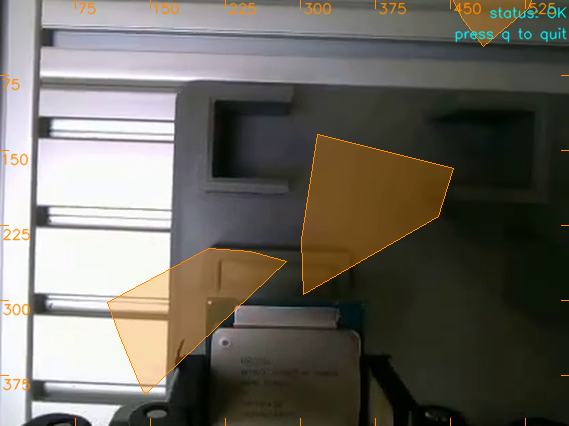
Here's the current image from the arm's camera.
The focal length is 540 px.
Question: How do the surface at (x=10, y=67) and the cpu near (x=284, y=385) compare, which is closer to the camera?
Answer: the cpu near (x=284, y=385)

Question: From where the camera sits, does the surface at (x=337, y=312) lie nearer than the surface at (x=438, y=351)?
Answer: yes

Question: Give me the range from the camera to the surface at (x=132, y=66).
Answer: 233 mm

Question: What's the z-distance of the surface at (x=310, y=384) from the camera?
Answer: 153 mm

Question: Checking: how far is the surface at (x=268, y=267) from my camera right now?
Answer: 222 mm

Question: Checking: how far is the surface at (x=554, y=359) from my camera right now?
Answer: 245 mm

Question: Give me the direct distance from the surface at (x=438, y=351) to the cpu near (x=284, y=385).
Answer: 112 mm

